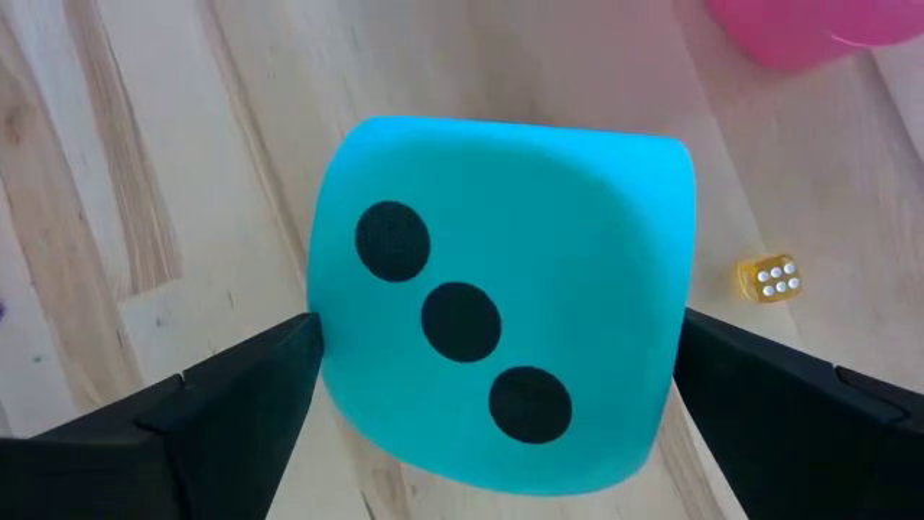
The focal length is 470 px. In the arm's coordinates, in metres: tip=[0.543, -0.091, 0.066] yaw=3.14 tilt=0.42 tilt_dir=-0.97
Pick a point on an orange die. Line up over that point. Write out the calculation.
Orange die: at (768, 275)
Spot straight below the gripper: (503, 336)
Gap right in the image ≈ 0.076 m
Gap up in the image ≈ 0.012 m
Image right, in the arm's axes = (cos(yaw), sin(yaw)) = (cos(3.14), sin(3.14)) = (-1.000, 0.002)
Image up, in the arm's axes = (-sin(yaw), cos(yaw)) = (-0.002, -1.000)
Move = gap right * image right + gap up * image up = 0.076 * (-1.000, 0.002) + 0.012 * (-0.002, -1.000) = (-0.076, -0.012) m
Target = tip + move = (0.543, -0.091) + (-0.076, -0.012) = (0.467, -0.103) m
Distance to move = sqrt((-0.076)^2 + (-0.012)^2) = 0.077 m
Lined up before the move (within 0.02 m)? 0.077 >= 0.02, so no
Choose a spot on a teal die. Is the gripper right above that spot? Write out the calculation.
Teal die: at (506, 231)
Spot straight below the gripper: (503, 336)
Gap right in the image ≈ 0.003 m
Gap up in the image ≈ 0.024 m
Image right, in the arm's axes = (cos(yaw), sin(yaw)) = (cos(3.14), sin(3.14)) = (-1.000, 0.002)
Image up, in the arm's axes = (-sin(yaw), cos(yaw)) = (-0.002, -1.000)
Move = gap right * image right + gap up * image up = 0.003 * (-1.000, 0.002) + 0.024 * (-0.002, -1.000) = (-0.003, -0.024) m
Target = tip + move = (0.543, -0.091) + (-0.003, -0.024) = (0.540, -0.115) m
Distance to move = sqrt((-0.003)^2 + (-0.024)^2) = 0.024 m
Lined up (within 0.02 m)? 0.024 >= 0.02, so no
